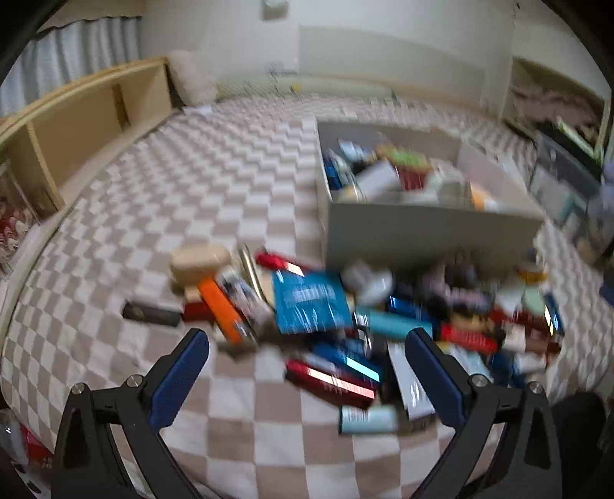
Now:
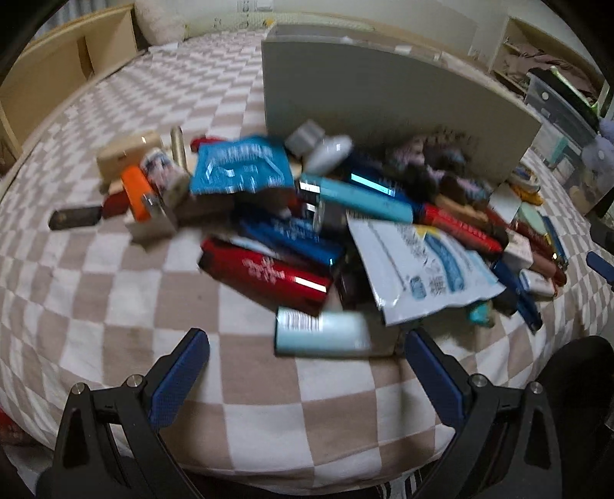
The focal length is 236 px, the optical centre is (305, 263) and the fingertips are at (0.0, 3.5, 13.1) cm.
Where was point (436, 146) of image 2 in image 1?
[455, 266]
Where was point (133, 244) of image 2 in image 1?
[221, 353]
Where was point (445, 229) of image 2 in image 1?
[455, 341]
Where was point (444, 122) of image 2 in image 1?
[461, 244]
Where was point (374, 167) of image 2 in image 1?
[406, 294]
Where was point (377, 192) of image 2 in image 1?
[408, 318]
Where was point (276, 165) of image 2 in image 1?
[338, 305]
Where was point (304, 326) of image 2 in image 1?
[358, 417]
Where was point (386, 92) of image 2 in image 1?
[420, 233]
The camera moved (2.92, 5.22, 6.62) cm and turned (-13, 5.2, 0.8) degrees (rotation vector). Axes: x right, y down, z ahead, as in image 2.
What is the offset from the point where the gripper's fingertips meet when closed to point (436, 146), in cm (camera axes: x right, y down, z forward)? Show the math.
In image 1: (455, 266)
Lens distortion: too large to triangulate
Estimated depth: about 16.2 cm
Right of the camera: about 11.4 cm
Down from the camera: about -10.1 cm
From the fingertips = (right, down, depth) - fingertips = (11.4, -10.1, 16.2) - (0.0, 3.5, 13.1) = (11.4, -13.6, 3.1) cm
If I closed now, would that point be between the fingertips? no
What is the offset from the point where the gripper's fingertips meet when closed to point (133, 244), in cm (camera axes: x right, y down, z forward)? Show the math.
In image 1: (221, 353)
Lens distortion: too large to triangulate
Estimated depth: about 13.6 cm
Right of the camera: about -12.3 cm
Down from the camera: about -1.3 cm
From the fingertips = (right, down, depth) - fingertips = (-12.3, -1.3, 13.6) - (0.0, 3.5, 13.1) = (-12.3, -4.8, 0.5) cm
If I closed now, would that point be between the fingertips? no
